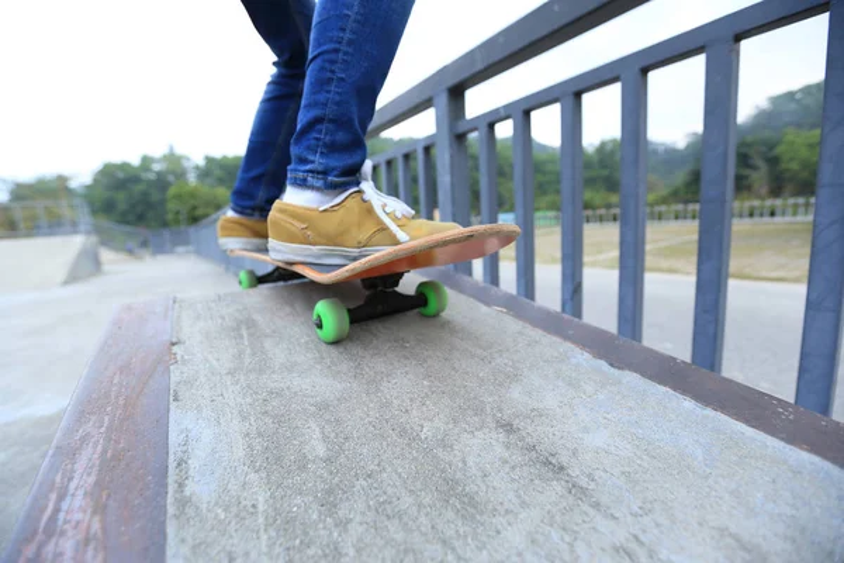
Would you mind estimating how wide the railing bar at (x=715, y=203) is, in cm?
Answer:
It measures about 4.5 cm.
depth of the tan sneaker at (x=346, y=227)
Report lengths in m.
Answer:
I'd estimate 0.707 m.
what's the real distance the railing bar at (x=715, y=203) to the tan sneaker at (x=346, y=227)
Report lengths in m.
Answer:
The distance is about 0.539 m.
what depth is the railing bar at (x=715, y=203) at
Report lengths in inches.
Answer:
27.5 in.
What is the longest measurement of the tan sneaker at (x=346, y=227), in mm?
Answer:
Around 279 mm long.
